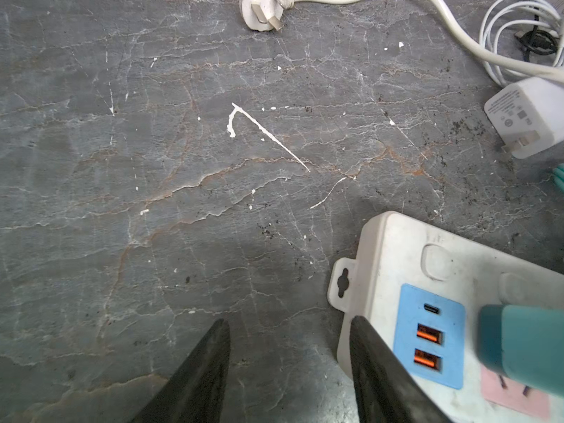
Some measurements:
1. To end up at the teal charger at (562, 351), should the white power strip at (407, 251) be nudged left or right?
Right
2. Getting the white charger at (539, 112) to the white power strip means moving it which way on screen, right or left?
Left
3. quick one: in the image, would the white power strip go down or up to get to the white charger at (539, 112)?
Up
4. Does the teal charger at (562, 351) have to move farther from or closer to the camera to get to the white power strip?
Farther
